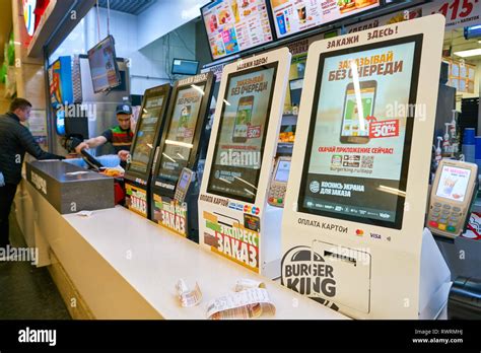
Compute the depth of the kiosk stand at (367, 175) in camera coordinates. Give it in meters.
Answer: It's about 1.56 m away.
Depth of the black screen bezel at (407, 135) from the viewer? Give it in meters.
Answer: Looks like 1.49 m.
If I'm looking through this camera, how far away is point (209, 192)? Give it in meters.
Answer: It's about 2.08 m away.
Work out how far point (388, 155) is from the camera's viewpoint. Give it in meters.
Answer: About 1.53 m from the camera.
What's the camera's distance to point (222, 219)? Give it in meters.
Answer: The camera is 1.99 m from point (222, 219).
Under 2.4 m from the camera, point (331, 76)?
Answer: Yes
